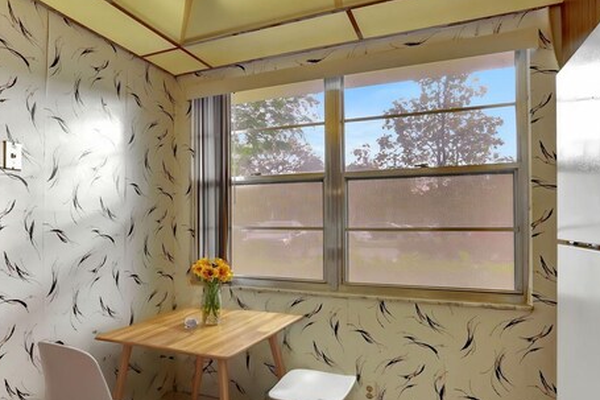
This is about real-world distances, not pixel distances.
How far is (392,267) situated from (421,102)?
0.98 m

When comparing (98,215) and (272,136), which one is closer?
(98,215)

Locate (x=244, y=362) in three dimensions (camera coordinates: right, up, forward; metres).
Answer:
(-0.38, -1.10, 2.52)

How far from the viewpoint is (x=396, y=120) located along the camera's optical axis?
2.42 metres

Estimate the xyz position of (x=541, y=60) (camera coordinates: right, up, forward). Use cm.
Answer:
(119, 69, 213)

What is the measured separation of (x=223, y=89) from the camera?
2639 mm

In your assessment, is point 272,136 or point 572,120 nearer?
point 572,120

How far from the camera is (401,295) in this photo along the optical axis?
2.30 meters

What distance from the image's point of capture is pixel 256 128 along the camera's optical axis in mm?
2751

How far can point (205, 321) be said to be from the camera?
7.13ft

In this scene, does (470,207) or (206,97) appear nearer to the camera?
(470,207)

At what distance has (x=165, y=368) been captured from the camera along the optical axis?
8.58ft

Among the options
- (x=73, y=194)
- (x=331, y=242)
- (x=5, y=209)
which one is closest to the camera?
(x=5, y=209)

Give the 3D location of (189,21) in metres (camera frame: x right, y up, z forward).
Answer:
(-0.64, 1.01, 2.22)

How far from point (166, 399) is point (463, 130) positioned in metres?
2.60

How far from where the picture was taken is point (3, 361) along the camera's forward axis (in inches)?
62.3

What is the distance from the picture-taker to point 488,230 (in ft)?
7.27

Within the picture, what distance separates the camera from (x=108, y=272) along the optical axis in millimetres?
2196

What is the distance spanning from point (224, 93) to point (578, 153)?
2.04m

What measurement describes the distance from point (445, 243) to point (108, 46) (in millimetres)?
2285

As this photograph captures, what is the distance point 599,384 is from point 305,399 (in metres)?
1.15

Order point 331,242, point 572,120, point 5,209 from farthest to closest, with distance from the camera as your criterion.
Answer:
point 331,242 > point 5,209 > point 572,120

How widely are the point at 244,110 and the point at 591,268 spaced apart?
7.30 feet
